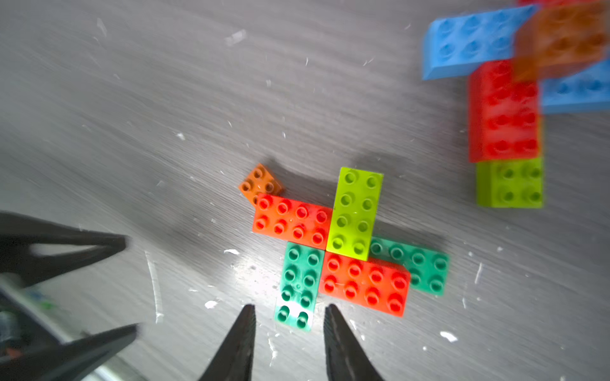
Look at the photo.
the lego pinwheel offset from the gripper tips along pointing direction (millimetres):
61
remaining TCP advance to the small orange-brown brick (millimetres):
122
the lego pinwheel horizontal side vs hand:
right
